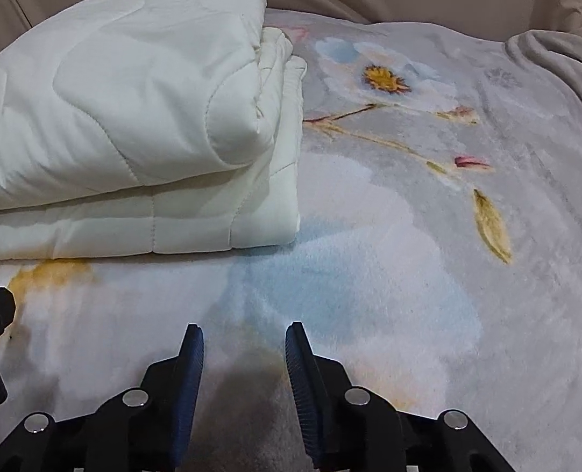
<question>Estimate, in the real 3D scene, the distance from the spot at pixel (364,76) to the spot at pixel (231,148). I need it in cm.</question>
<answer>28.5 cm</answer>
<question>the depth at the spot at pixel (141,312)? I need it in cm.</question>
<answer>13.7 cm</answer>
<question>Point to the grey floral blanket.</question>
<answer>(428,268)</answer>
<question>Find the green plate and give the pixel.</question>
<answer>No green plate in this image</answer>
